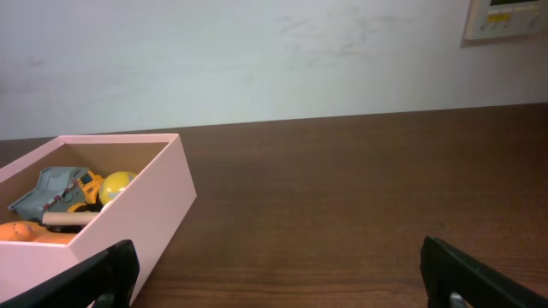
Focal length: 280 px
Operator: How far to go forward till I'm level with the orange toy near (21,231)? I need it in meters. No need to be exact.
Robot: approximately 0.15m
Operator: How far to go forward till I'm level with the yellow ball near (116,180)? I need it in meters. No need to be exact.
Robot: approximately 0.24m
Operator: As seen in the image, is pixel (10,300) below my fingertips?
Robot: yes
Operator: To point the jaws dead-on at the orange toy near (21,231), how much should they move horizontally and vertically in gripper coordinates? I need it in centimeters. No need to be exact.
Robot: left by 26cm, down by 12cm
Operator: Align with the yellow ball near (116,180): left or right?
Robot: left
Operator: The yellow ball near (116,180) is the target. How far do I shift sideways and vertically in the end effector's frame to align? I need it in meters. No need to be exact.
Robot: left by 0.20m, down by 0.11m
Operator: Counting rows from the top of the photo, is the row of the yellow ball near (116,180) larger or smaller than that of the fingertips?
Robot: smaller
